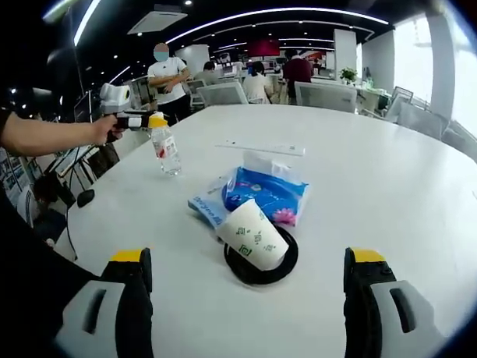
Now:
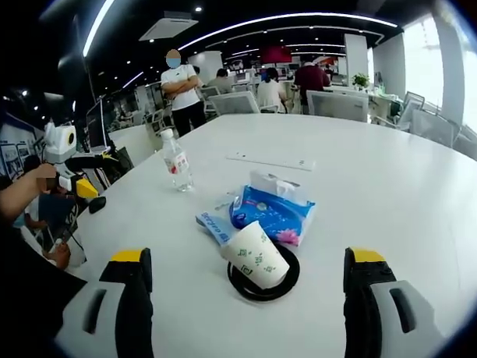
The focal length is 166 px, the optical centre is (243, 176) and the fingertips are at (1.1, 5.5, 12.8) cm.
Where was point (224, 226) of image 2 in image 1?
[218, 210]
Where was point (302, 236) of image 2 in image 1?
[299, 216]
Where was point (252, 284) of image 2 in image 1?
[250, 266]
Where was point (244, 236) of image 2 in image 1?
[242, 214]
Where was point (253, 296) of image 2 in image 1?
[251, 280]
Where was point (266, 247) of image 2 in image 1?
[265, 225]
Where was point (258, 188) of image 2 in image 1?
[252, 169]
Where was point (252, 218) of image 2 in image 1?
[247, 198]
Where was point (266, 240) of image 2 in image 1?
[264, 218]
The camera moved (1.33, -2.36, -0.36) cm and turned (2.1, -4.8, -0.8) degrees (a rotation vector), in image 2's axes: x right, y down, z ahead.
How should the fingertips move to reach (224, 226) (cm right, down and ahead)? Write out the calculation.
Same point in image 1: (218, 210)
Lens distortion: too large to triangulate
Depth by eye ≈ 31.2 cm
Right of the camera ≈ -3.7 cm
Down from the camera ≈ 9.8 cm
Offset = (right, down, depth) − fingertips = (-3.7, 9.8, 31.2) − (1.1, 5.5, 12.8) = (-4.8, 4.3, 18.4) cm
Would the fingertips close on that exact spot? no
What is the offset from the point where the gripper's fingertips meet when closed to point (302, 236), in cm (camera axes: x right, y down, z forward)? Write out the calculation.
Same point in image 1: (299, 216)
Lens distortion: too large to triangulate
Depth by eye ≈ 25.8 cm
Right of the camera ≈ 10.2 cm
Down from the camera ≈ 10.3 cm
Offset = (right, down, depth) − fingertips = (10.2, 10.3, 25.8) − (1.1, 5.5, 12.8) = (9.1, 4.8, 13.0) cm
Would the fingertips close on that exact spot? no
